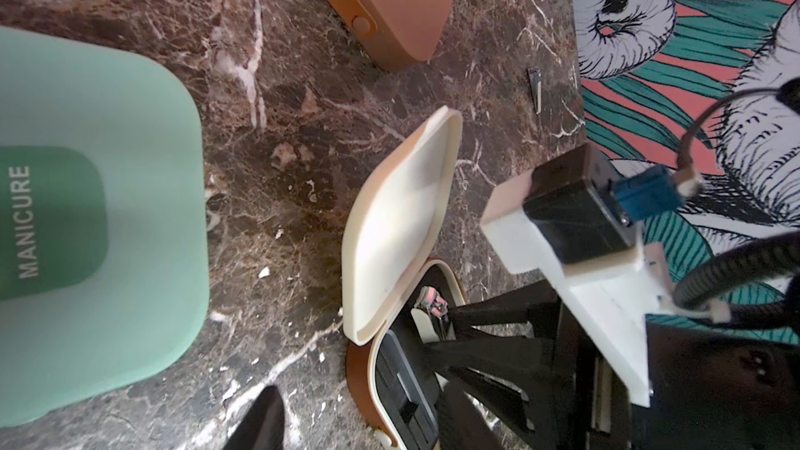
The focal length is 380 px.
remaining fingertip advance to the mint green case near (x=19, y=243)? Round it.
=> Approximately 0.03 m.
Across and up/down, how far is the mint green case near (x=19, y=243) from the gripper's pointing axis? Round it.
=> Shift 0.10 m left and 0.03 m up.
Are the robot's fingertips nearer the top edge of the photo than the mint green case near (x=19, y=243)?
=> No.
